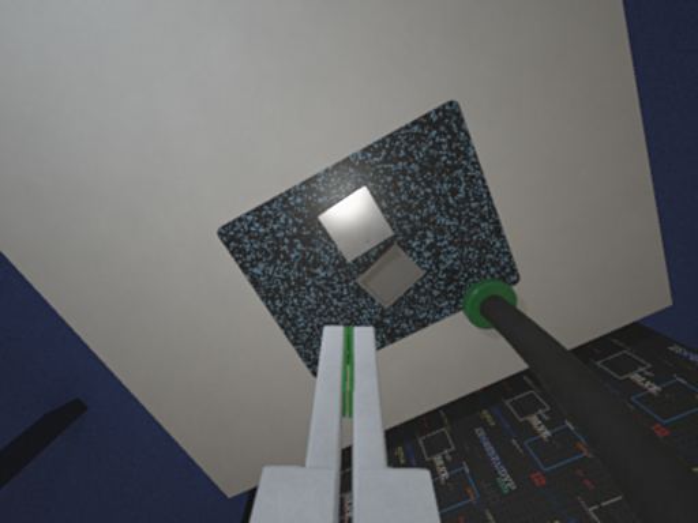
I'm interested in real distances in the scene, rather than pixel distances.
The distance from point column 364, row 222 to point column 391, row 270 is 10 cm.
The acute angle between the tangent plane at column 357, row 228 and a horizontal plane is 0°.
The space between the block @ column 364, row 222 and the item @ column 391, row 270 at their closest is 2 cm.
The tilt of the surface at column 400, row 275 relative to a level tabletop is 1°.
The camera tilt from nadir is 17°.
